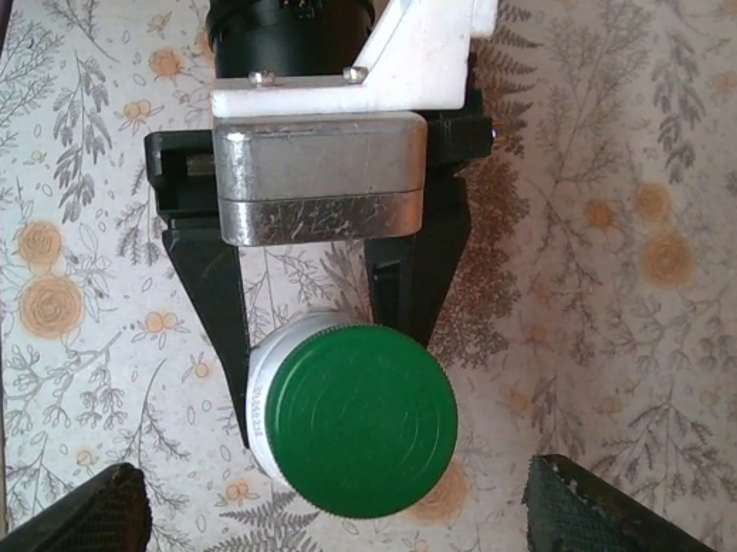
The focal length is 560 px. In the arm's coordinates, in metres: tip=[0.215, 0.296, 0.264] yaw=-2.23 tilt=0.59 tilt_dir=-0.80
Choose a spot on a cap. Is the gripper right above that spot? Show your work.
Cap: at (357, 419)
Spot straight below the gripper: (330, 469)
Gap right in the picture ≈ 0.005 m
Gap up in the picture ≈ 0.009 m
Picture right, in the arm's axes = (cos(yaw), sin(yaw)) = (cos(-2.23), sin(-2.23)) = (-0.612, -0.790)
Picture up, in the arm's axes = (-sin(yaw), cos(yaw)) = (0.790, -0.612)
Move = gap right × picture right + gap up × picture up = 0.005 × (-0.612, -0.790) + 0.009 × (0.790, -0.612) = (0.004, -0.009) m
Goal = tip + move = (0.215, 0.296) + (0.004, -0.009) = (0.219, 0.287) m
Distance to move = √(0.004² + (-0.009)²) = 0.010 m
Lined up (within 0.02 m)? 0.010 < 0.02, so yes
